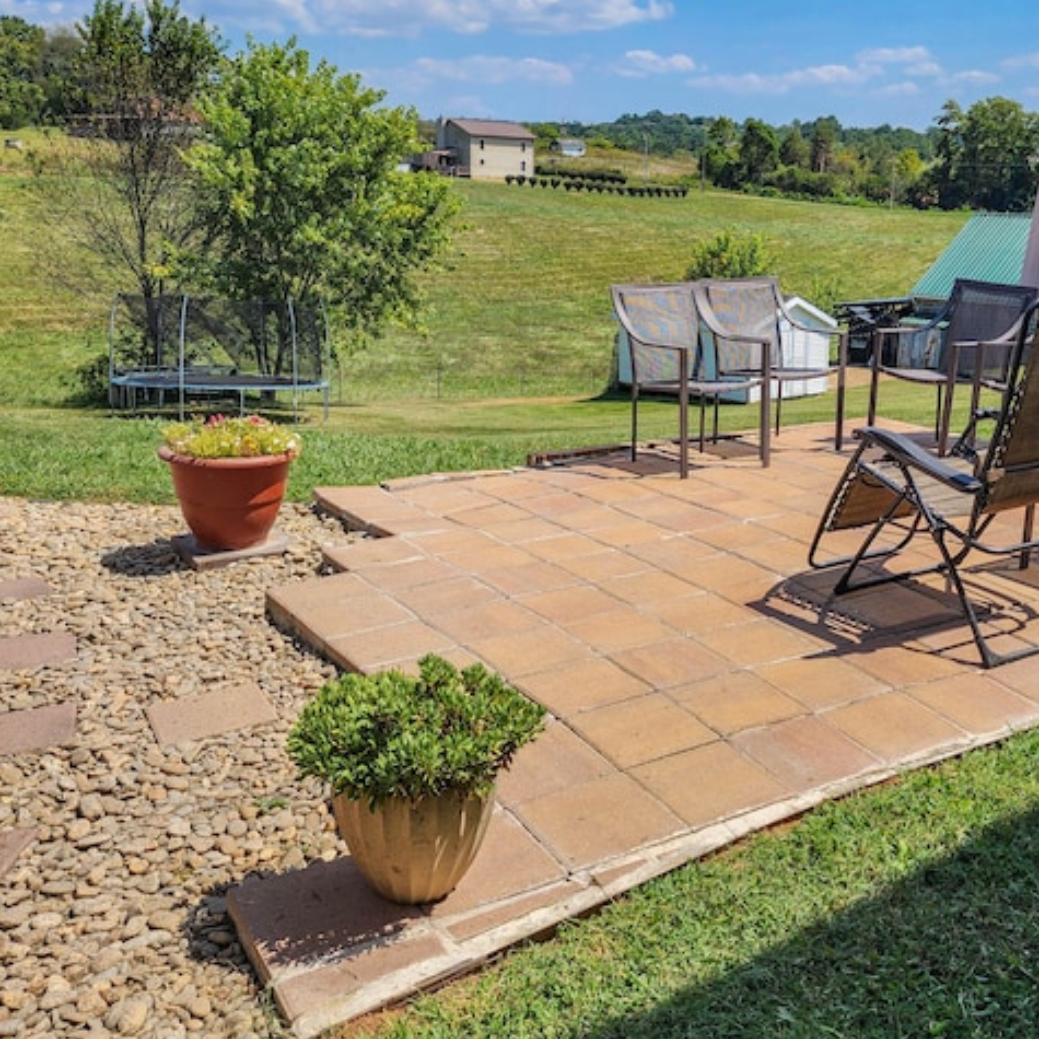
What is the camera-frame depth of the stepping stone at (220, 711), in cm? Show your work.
Edge pixels: (151, 729), (269, 698)
True span across the line of sight ≈ 34.5 cm
Apparent span = √((269 − 151)² + (729 − 698)²) = 122 px
Focal length ≈ 1080 px
Depth = focal length × true span ÷ apparent span = 1080 × 34.5 ÷ 122 = 305.4 cm
